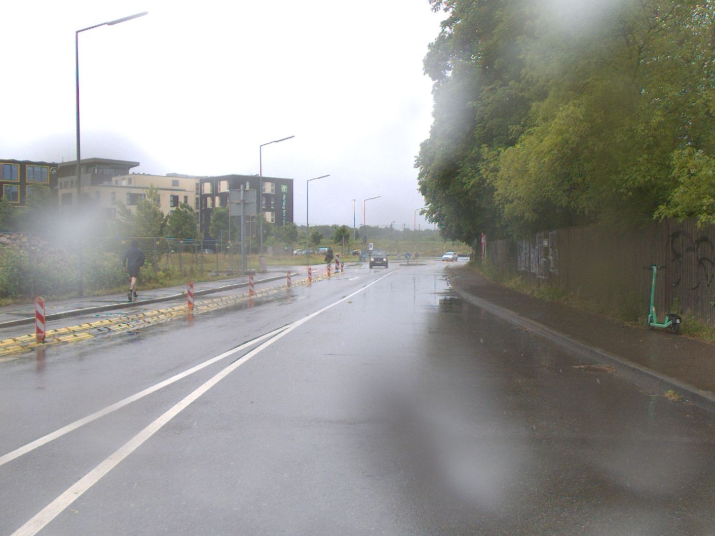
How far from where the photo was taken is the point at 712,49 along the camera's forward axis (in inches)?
577

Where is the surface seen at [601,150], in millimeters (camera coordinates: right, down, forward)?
(4846, -2233, 16032)

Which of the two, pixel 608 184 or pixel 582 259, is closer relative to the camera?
pixel 608 184

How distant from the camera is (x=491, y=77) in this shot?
83.5 feet

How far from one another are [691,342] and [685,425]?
589 cm

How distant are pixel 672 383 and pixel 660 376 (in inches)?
11.2

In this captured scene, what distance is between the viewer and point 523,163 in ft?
50.8

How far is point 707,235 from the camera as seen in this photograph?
1435 cm

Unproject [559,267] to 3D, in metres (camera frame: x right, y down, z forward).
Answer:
(6.33, 0.00, 25.47)

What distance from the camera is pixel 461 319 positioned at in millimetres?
68512

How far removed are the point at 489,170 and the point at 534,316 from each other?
18.5 ft

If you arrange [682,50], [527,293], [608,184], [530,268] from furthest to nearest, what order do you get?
[530,268], [527,293], [608,184], [682,50]

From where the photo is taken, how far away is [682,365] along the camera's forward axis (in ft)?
33.9

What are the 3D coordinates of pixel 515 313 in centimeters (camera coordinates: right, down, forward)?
(379, 104, 1950)

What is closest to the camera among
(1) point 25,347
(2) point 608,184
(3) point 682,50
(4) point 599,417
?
(4) point 599,417

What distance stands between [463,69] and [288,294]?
13830 mm

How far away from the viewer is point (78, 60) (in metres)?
27.1

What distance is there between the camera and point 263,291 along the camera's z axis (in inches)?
1199

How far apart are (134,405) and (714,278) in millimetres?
10496

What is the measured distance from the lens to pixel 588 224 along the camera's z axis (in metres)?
22.3

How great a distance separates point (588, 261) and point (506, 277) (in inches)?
427

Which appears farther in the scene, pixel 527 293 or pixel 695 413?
pixel 527 293

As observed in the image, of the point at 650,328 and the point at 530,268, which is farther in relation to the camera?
the point at 530,268
